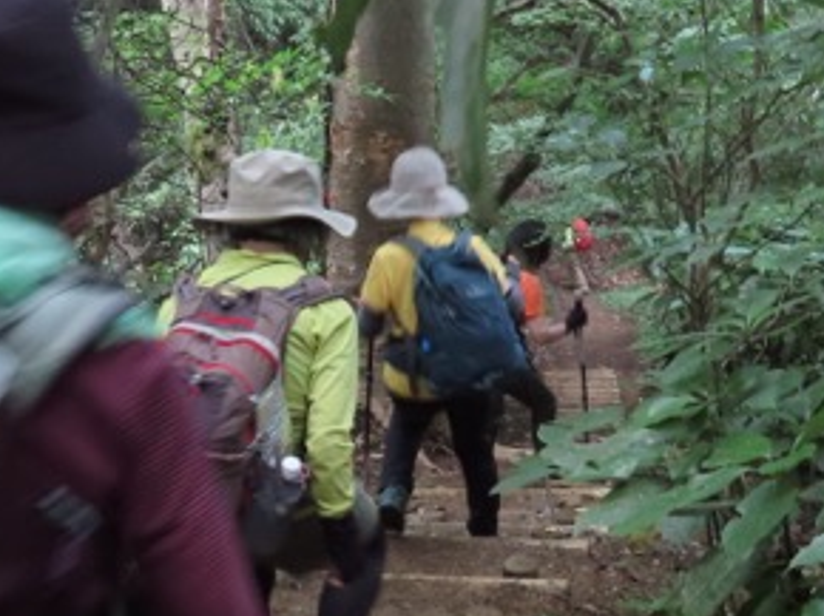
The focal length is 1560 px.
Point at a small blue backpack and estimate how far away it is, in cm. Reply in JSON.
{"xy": [458, 322], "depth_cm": 378.9}
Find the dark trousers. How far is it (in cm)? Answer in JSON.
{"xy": [333, 591], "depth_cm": 300.6}
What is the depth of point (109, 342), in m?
1.47
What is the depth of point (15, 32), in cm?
150.4
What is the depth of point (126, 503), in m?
1.49
